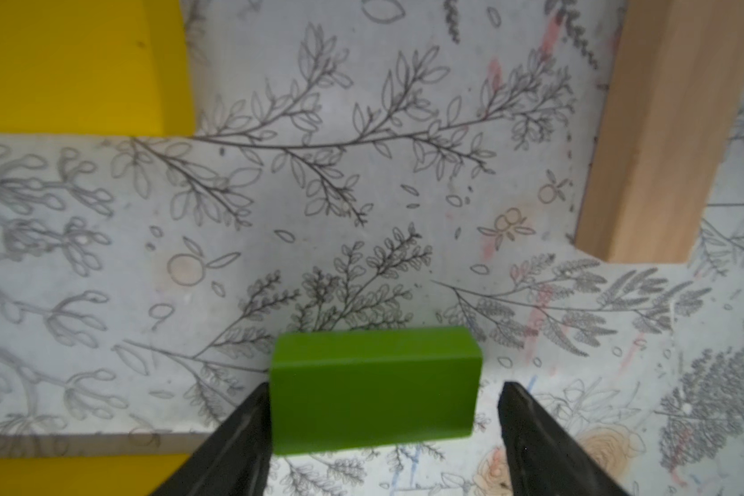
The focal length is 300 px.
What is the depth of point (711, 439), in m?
0.143
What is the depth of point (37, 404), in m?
0.085
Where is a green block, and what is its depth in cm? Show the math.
Pixel: (362, 387)
Opposite edges: (271, 394), (478, 386)
Apparent size = sqrt((478 - 271)^2 + (394 - 386)^2) = 207 px
True size: about 5.9 cm
Depth = focal length * true size / apparent size = 300 * 5.9 / 207 = 8.6 cm
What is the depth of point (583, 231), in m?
0.097
